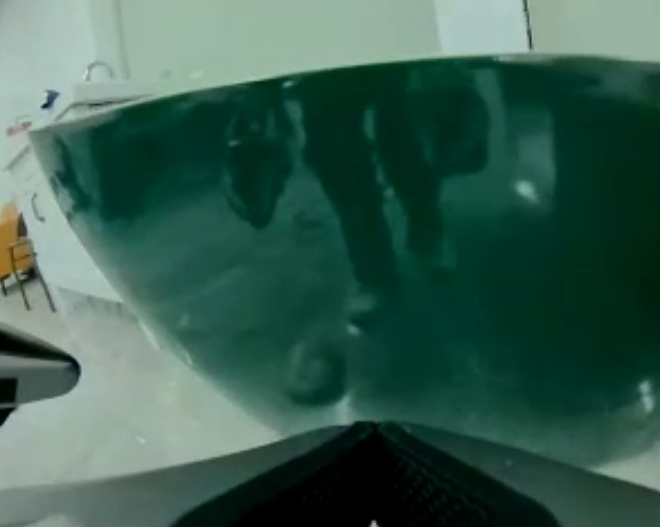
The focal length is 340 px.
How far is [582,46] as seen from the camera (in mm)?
610

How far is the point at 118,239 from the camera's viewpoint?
37.7 centimetres

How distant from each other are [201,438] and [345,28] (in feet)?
3.61

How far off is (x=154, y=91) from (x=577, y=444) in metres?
1.27

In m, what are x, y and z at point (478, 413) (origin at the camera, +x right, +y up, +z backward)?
(0.152, -0.159, -0.320)

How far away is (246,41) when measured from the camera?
3.508 feet

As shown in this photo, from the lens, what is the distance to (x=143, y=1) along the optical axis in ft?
4.06

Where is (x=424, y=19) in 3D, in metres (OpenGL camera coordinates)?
(0.233, 0.655, -0.772)

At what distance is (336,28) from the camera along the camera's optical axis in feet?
2.96

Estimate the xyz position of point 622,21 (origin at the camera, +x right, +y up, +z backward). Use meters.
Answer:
(0.675, 0.591, -0.530)

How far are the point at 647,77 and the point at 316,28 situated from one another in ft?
3.38

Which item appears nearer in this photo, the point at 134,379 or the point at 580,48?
the point at 580,48

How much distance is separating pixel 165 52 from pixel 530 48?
1.39 m

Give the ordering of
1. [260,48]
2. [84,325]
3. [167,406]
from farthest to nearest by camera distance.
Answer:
[84,325], [260,48], [167,406]

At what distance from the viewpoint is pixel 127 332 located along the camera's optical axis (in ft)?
3.76

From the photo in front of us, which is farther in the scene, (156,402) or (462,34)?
(156,402)

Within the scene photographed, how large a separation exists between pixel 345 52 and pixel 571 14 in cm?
62.5

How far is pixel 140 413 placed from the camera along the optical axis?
734mm

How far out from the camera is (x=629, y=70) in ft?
0.45

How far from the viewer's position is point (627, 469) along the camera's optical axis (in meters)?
0.33

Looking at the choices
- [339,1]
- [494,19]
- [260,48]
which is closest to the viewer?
[494,19]

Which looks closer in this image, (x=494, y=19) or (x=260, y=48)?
(x=494, y=19)

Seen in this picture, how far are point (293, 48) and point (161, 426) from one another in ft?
3.63
